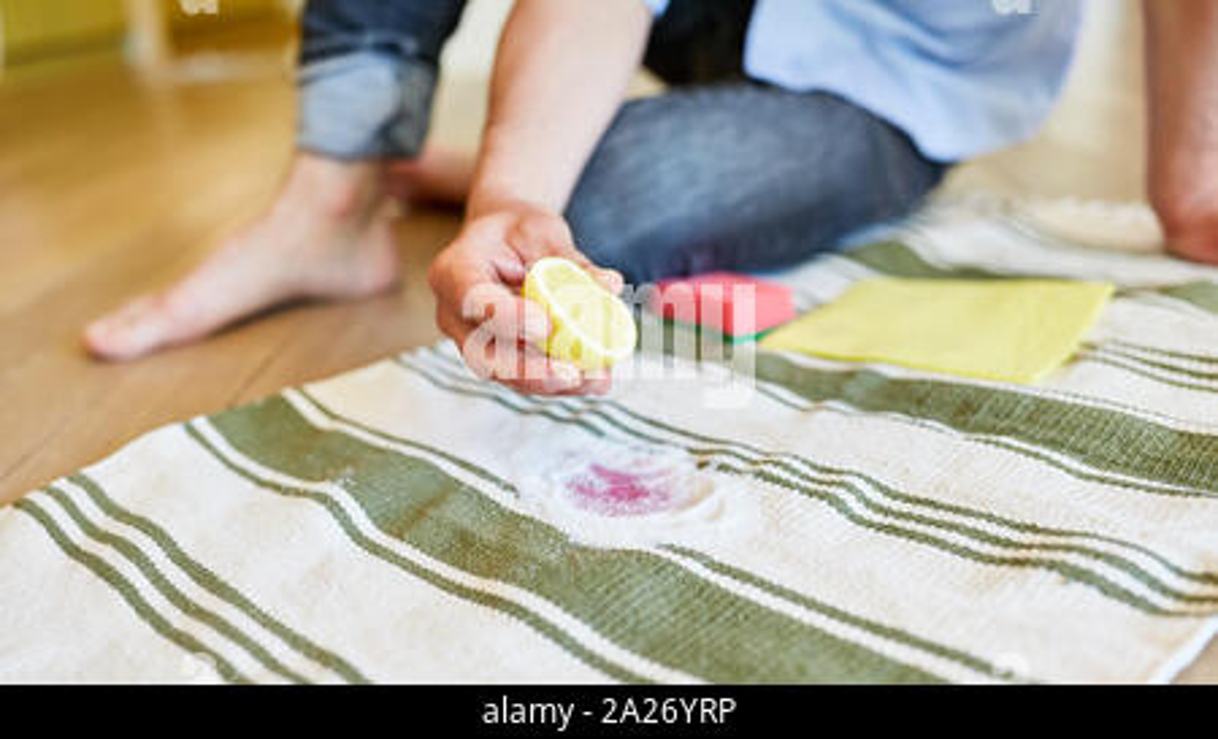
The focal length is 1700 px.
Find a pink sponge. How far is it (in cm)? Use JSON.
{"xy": [724, 304], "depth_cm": 101.9}
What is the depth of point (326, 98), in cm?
110.1
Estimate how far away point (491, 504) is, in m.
0.81
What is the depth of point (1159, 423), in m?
0.83
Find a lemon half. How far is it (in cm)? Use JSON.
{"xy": [580, 315], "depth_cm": 77.8}
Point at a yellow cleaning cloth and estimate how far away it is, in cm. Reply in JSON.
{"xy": [951, 326], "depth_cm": 97.6}
